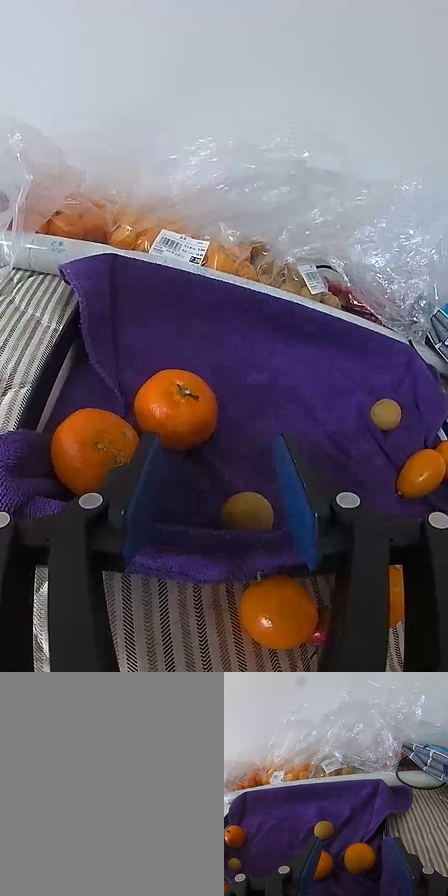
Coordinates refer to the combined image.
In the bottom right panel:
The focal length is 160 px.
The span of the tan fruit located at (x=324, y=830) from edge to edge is 1.1 inches.
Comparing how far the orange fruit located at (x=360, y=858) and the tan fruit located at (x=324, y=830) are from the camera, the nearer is the orange fruit.
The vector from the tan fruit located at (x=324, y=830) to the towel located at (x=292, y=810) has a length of 4.2 inches.
